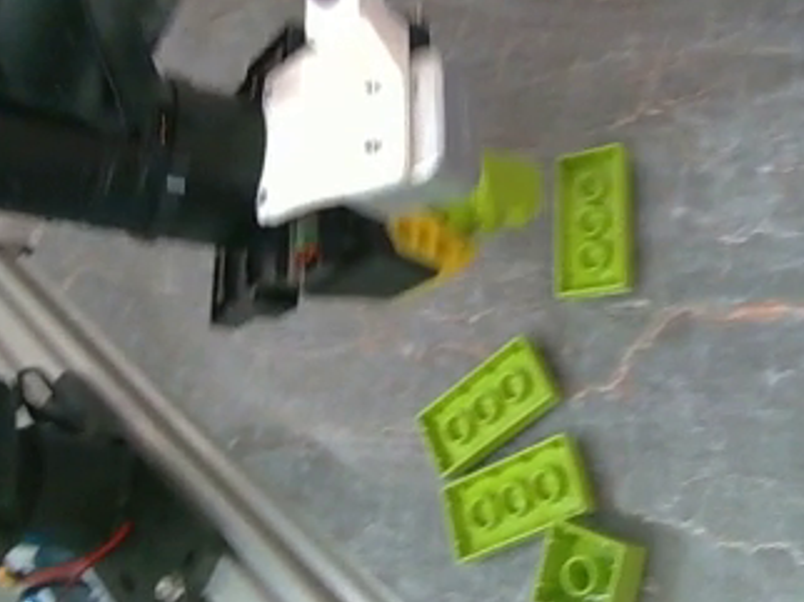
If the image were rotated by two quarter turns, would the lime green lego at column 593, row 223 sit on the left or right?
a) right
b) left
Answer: b
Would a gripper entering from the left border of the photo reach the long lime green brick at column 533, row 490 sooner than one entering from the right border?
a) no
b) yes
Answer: a
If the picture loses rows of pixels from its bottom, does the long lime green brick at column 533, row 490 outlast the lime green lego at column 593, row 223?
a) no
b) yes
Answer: a
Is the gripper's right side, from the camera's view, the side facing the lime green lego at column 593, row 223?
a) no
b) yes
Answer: b
